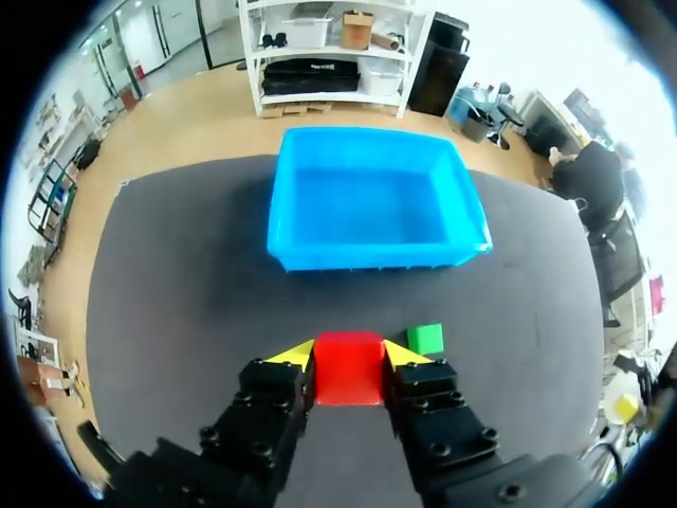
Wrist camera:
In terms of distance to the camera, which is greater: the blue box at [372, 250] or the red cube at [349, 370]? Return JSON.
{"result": "blue box"}

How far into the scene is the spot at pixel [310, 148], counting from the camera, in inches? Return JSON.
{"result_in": 10.2}

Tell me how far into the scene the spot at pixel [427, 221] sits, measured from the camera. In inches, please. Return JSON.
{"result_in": 11.2}

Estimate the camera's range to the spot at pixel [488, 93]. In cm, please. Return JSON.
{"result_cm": 125.7}

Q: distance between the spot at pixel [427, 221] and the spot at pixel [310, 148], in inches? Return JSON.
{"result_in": 7.2}

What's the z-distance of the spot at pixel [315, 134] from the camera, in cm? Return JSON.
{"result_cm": 24.0}

